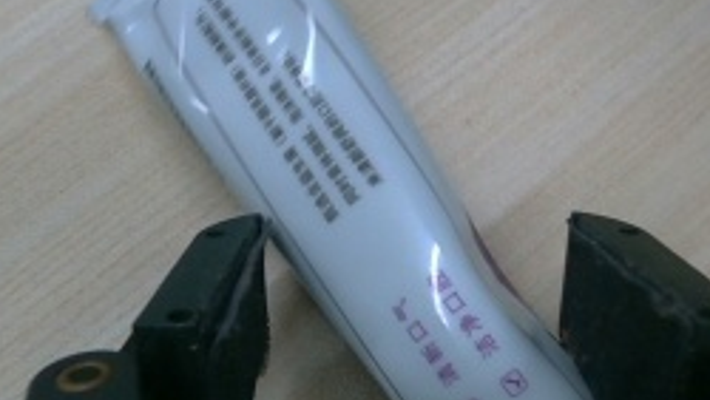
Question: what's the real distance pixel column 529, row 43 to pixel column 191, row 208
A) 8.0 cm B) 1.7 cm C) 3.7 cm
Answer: A

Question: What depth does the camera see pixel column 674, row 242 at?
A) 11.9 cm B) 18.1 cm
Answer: A

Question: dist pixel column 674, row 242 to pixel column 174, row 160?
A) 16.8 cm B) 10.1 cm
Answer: B

